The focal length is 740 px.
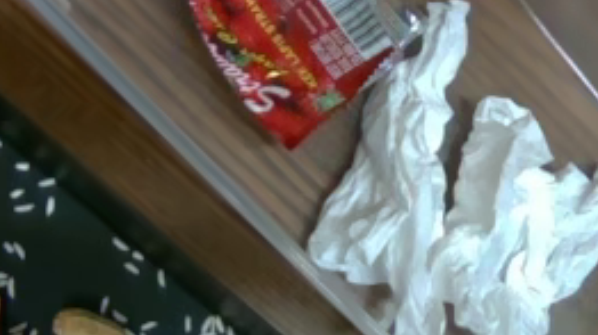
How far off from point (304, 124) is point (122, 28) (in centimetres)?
8.2

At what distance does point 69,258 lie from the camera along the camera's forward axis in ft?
0.966

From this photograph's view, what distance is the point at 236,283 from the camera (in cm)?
30.6

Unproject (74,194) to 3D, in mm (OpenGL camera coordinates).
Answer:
(-80, -11, -298)

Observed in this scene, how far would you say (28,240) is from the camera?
0.293m

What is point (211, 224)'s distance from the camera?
307 millimetres

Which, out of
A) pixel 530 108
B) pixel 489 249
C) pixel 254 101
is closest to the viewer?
pixel 254 101

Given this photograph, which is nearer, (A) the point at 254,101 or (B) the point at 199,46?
(A) the point at 254,101

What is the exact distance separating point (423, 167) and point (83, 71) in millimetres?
132

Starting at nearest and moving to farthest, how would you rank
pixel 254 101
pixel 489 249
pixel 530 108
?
pixel 254 101 < pixel 489 249 < pixel 530 108

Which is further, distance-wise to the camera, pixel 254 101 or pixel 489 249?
pixel 489 249

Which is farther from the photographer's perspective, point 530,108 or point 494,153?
point 530,108

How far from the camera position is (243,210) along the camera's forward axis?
0.290 meters

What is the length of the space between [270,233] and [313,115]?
0.157ft

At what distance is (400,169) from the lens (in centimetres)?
29.7

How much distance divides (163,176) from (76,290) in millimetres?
53

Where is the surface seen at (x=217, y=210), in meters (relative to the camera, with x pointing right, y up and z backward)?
(-0.030, -0.018, -0.309)

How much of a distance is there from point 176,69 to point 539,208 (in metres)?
0.157

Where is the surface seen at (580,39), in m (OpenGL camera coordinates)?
(0.130, 0.060, -0.332)

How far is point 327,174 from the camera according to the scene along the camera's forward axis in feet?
1.036

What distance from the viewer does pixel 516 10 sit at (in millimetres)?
343

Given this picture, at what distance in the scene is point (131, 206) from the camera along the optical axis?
0.988 ft

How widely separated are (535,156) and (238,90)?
124 millimetres
